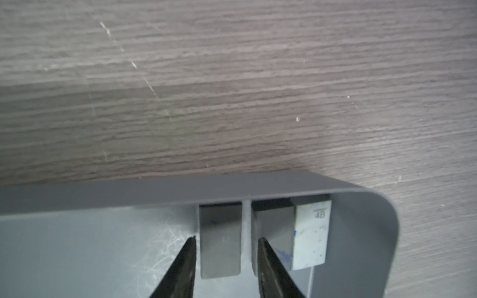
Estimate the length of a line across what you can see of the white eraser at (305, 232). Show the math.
Actual size ~ 2.3 cm
Edge pixels: (293, 232), (328, 232)
Size in pixels = 328 - 293 = 35 px
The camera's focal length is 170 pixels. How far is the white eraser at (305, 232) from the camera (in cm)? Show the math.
Depth = focal length * actual size / size in pixels = 170 * 2.3 / 35 = 11.2 cm
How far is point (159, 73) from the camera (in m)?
0.084
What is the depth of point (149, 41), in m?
0.080
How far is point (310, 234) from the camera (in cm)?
10.4
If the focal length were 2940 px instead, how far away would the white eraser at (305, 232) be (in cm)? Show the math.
Depth = focal length * actual size / size in pixels = 2940 * 2.3 / 35 = 193.2 cm
